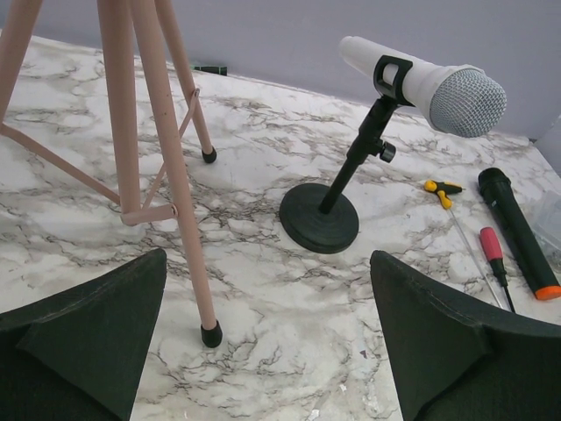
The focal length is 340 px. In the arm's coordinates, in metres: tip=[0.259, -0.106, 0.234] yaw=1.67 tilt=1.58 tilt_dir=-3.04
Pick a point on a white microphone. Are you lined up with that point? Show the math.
White microphone: pixel (460, 101)
Spot straight below the gripper: (206, 387)
Gap right in the picture ≈ 0.125 m
Gap up in the picture ≈ 0.130 m
Picture right, in the arm's axes = (cos(yaw), sin(yaw)) = (cos(1.67), sin(1.67)) = (-0.099, 0.995)
Picture up, in the arm's axes = (-sin(yaw), cos(yaw)) = (-0.995, -0.099)
Move = gap right × picture right + gap up × picture up = 0.125 × (-0.099, 0.995) + 0.130 × (-0.995, -0.099) = (-0.142, 0.112) m
Target = tip + move = (0.259, -0.106) + (-0.142, 0.112) = (0.117, 0.006) m
Length of the move = √((-0.142)² + 0.112²) = 0.181 m
Lined up (within 0.02 m)? 0.181 ≥ 0.02, so no
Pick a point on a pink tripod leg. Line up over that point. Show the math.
Pink tripod leg: pixel (141, 13)
Spot straight below the gripper: (206, 387)
Gap right in the picture ≈ -0.082 m
Gap up in the picture ≈ 0.115 m
Picture right, in the arm's axes = (cos(yaw), sin(yaw)) = (cos(1.67), sin(1.67)) = (-0.099, 0.995)
Picture up, in the arm's axes = (-sin(yaw), cos(yaw)) = (-0.995, -0.099)
Move = gap right × picture right + gap up × picture up = -0.082 × (-0.099, 0.995) + 0.115 × (-0.995, -0.099) = (-0.106, -0.093) m
Target = tip + move = (0.259, -0.106) + (-0.106, -0.093) = (0.153, -0.199) m
Length of the move = √((-0.106)² + (-0.093)²) = 0.141 m
Already lined up (within 0.02 m)? 0.141 ≥ 0.02, so no
